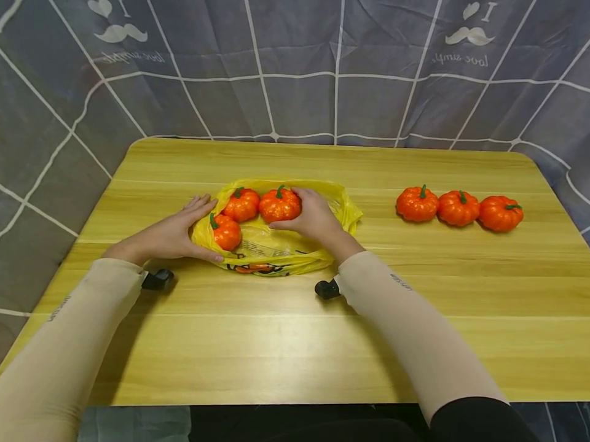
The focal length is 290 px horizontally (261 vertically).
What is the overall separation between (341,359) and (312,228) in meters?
0.230

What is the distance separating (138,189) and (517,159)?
2.929 feet

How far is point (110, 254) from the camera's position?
0.433 m

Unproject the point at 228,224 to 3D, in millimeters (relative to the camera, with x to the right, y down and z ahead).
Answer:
(-117, 7, 526)

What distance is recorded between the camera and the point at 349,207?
550 millimetres

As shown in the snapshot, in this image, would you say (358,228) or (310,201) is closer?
(310,201)

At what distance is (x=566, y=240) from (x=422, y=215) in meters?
0.308

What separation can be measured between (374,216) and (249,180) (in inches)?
10.36

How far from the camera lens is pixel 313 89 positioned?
23.78 inches

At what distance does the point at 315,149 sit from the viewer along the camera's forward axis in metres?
0.713

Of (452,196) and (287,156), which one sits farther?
(287,156)

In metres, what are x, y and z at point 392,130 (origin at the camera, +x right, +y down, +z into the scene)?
(0.232, -0.239, 0.669)

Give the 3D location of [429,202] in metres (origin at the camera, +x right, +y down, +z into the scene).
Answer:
(0.263, -0.040, 0.547)

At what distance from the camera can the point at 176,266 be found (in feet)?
1.739

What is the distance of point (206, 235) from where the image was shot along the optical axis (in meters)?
0.500

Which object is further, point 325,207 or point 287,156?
point 287,156

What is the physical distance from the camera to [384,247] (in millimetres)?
552

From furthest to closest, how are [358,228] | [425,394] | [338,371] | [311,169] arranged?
[311,169] → [358,228] → [338,371] → [425,394]

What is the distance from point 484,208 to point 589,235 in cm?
23.9

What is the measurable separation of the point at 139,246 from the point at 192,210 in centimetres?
11.3

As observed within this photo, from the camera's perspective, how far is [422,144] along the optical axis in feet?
2.314

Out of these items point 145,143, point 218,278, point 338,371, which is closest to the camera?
point 338,371

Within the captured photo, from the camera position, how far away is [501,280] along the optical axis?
48.8 cm
